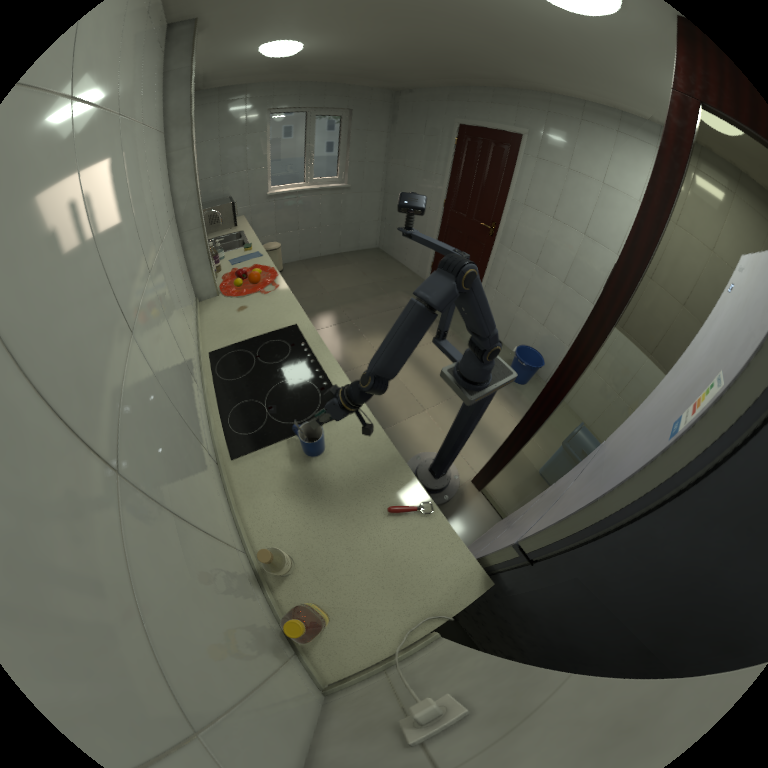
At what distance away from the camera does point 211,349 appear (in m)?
1.161

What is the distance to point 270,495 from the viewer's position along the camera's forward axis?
774 mm

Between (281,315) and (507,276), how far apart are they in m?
2.076

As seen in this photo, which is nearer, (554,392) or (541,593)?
(541,593)

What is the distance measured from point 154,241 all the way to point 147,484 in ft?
2.539

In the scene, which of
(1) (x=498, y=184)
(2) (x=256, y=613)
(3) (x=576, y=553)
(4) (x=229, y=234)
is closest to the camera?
(3) (x=576, y=553)

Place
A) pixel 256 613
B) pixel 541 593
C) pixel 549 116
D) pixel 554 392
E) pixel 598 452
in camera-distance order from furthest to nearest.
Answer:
pixel 549 116, pixel 554 392, pixel 598 452, pixel 541 593, pixel 256 613

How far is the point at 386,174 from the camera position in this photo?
322.4cm

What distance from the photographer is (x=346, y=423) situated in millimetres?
982

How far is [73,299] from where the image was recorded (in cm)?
19.2

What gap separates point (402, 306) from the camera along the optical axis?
2976 millimetres

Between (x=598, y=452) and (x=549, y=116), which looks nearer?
(x=598, y=452)

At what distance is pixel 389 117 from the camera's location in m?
2.579

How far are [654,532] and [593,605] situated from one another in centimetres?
27.5

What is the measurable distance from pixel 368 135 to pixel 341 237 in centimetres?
152.6

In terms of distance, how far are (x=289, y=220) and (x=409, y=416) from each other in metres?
2.893

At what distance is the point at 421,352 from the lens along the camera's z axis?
249.7 cm

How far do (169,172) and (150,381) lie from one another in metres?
1.220

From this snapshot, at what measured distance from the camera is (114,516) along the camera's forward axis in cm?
18.5

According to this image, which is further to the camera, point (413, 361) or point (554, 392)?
point (413, 361)

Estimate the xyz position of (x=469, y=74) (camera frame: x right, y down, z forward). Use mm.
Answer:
(703, -2544, 1274)

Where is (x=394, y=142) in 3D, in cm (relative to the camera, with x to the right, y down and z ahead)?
(13.7, -315.0, 280.4)

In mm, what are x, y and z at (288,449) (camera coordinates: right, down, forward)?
(-313, 215, 888)
